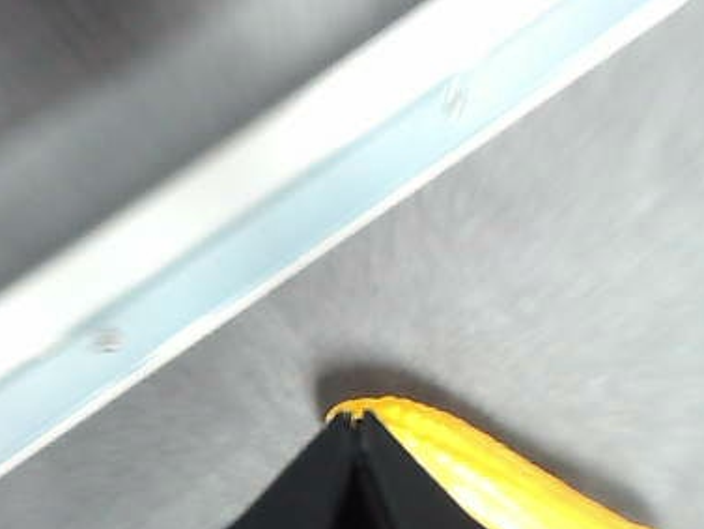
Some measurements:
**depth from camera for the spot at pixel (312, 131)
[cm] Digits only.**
24.4

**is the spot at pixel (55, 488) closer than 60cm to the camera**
yes

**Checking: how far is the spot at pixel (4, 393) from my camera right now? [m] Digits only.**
0.231

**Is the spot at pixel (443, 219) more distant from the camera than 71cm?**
no

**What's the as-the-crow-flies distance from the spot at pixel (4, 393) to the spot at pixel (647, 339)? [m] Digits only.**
0.209

